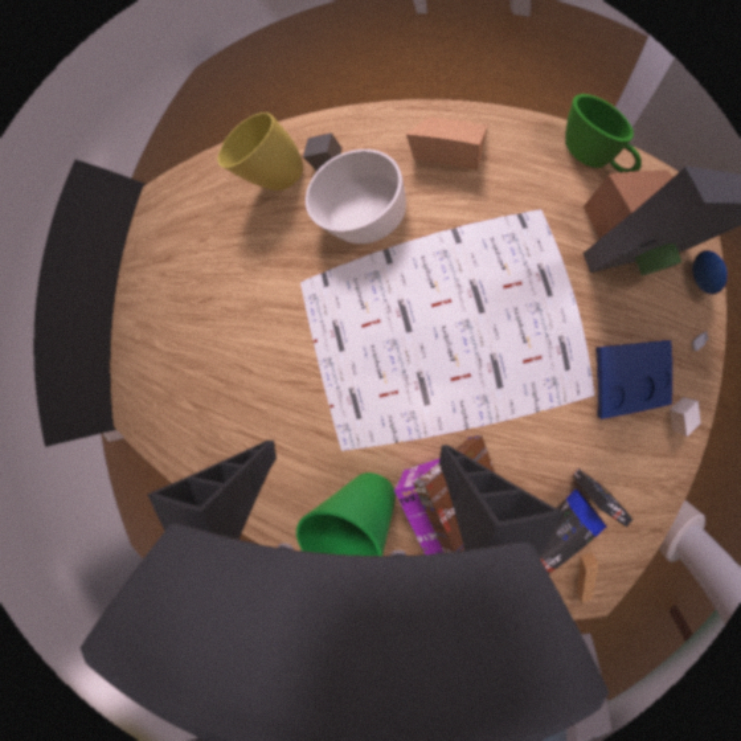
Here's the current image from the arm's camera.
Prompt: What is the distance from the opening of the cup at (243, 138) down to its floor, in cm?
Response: 10 cm

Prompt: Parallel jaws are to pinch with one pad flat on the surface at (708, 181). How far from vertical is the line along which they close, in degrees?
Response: 0°

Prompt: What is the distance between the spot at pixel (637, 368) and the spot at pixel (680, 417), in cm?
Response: 10 cm

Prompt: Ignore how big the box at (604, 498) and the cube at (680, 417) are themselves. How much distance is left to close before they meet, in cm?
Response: 12 cm

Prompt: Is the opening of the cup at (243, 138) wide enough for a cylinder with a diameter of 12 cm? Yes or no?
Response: no

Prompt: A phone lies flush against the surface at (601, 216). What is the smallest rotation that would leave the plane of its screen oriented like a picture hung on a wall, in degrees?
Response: 0°

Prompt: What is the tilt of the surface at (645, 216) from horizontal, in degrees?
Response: 90°

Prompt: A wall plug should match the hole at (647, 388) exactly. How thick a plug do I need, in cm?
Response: 3 cm

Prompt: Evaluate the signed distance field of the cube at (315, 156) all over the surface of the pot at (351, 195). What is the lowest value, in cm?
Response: 3 cm

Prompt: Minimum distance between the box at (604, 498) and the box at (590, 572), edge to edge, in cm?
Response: 10 cm

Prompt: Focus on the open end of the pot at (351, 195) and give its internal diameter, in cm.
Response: 10 cm

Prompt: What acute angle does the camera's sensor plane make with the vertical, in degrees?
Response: 72°

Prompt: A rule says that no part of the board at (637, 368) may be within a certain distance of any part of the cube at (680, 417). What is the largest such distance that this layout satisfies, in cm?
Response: 1 cm

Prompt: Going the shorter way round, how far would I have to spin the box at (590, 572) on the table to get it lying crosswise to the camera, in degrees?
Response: 71°

